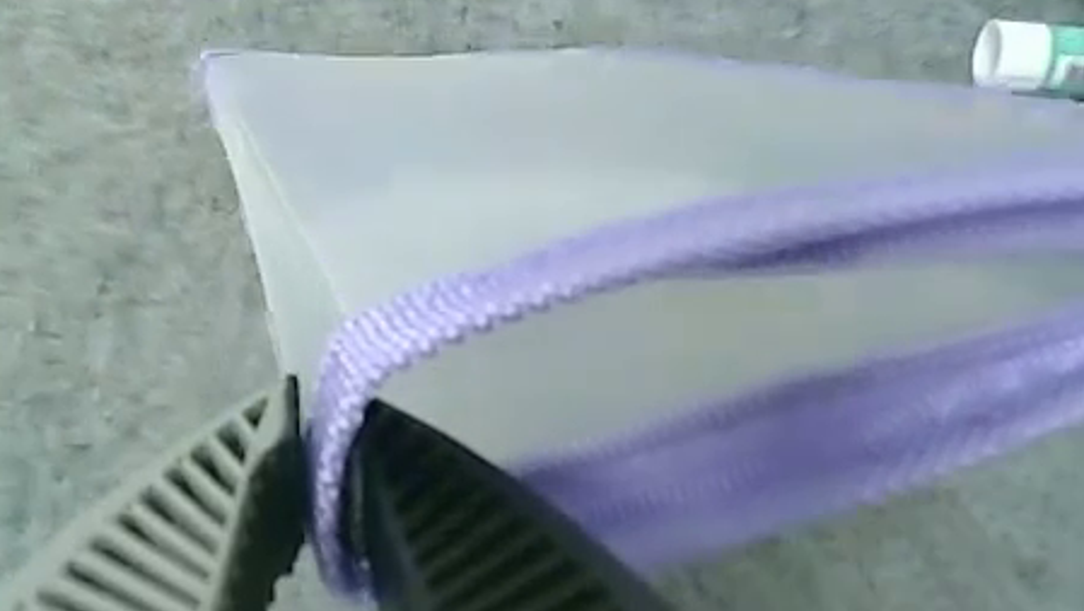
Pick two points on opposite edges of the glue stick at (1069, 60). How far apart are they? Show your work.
Actual size ≈ 1.8 cm
Edges: (1067, 94), (1072, 27)
Size in the image = √((1072 − 1067)² + (94 − 27)²) = 67 px
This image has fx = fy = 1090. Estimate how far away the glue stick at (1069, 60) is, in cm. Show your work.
Distance from the camera = focal length × actual size / size in the image = 1090 × 1.8 / 67 = 29.3 cm
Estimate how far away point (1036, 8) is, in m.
0.329
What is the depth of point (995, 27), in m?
0.307
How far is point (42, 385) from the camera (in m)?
0.279
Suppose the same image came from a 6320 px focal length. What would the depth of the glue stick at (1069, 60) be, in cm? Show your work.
Distance from the camera = focal length × actual size / size in the image = 6320 × 1.8 / 67 = 169.8 cm
